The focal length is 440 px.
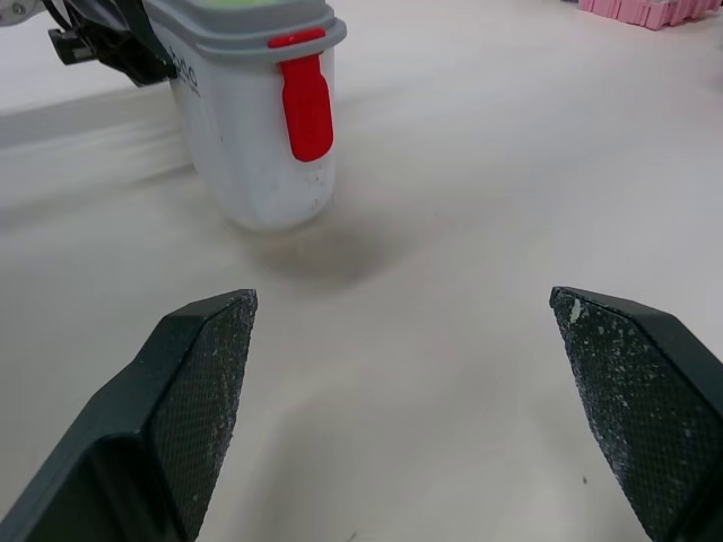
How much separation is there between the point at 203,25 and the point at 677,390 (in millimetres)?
158

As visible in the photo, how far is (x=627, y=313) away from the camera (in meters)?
0.077

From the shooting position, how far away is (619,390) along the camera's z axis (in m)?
0.076

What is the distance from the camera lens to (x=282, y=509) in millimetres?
109

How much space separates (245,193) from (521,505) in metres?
0.142

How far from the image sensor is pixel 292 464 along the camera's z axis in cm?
11.8

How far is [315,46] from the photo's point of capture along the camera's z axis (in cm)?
14.6

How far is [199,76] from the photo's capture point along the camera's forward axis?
15.6 centimetres

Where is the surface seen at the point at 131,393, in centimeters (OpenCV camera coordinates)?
(-3.2, 1.7, 6.0)

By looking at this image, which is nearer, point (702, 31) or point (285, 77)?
point (285, 77)

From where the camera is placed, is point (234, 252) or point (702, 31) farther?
point (702, 31)

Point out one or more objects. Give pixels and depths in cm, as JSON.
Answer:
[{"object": "red latch", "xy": [305, 108], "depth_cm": 15.8}]

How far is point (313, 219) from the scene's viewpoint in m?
0.207

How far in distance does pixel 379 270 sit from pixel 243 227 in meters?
0.071

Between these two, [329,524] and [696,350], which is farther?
[329,524]

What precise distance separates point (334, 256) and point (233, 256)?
45mm

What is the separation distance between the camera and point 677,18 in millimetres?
395

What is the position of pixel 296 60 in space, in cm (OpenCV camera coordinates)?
(-2.2, -7.1, 14.7)
